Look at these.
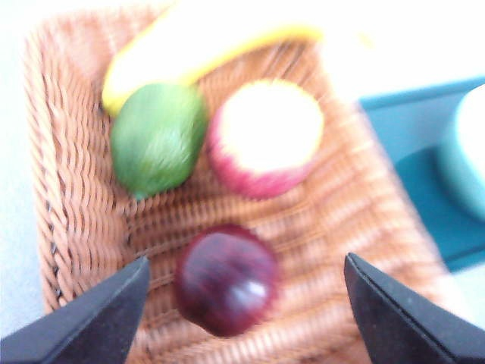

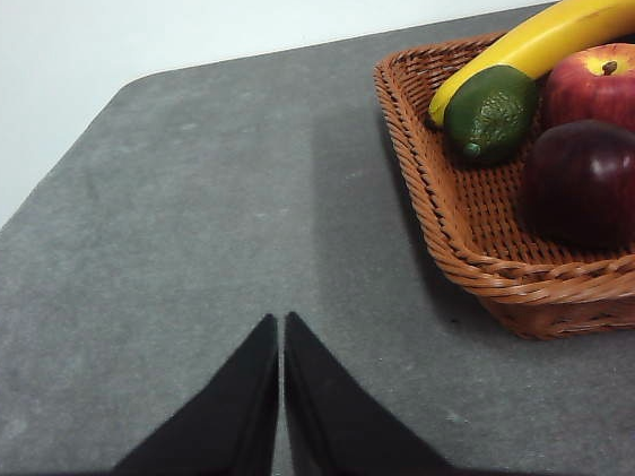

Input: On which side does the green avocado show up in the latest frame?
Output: right
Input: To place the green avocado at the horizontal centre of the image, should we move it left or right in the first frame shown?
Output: right
